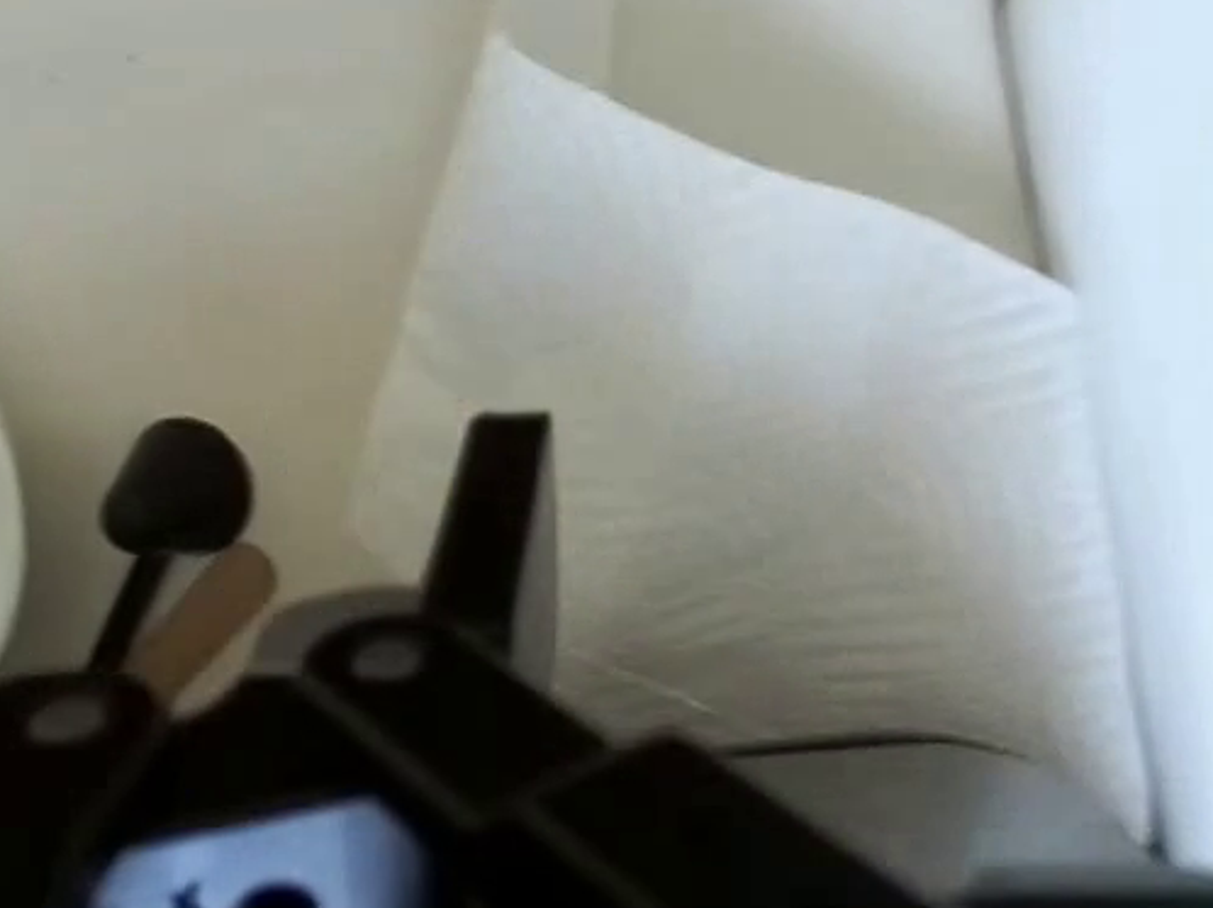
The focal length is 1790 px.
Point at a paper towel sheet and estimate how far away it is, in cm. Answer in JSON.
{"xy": [795, 363], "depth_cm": 36.7}
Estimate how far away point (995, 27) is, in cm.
36.5
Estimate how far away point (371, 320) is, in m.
0.422
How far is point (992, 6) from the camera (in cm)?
36.4
